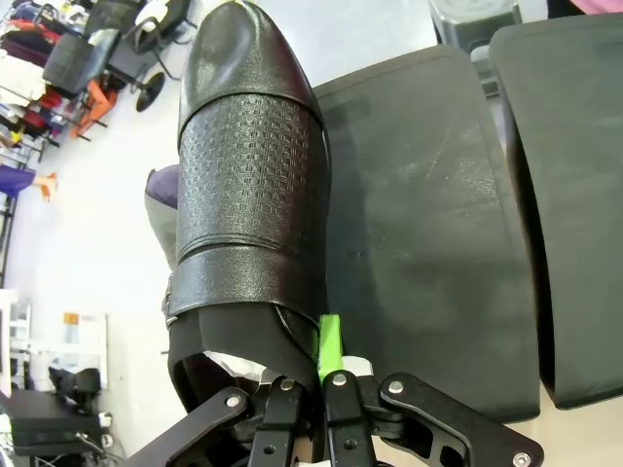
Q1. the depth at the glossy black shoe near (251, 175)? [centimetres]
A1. 12.8cm.

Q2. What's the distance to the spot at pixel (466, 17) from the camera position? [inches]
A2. 32.9in.

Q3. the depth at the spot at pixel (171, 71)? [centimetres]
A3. 230.6cm.

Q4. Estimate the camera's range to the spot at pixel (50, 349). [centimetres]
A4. 159.3cm.

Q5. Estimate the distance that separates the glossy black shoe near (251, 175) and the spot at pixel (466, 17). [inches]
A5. 41.7in.

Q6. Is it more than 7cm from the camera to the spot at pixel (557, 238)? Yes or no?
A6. Yes.

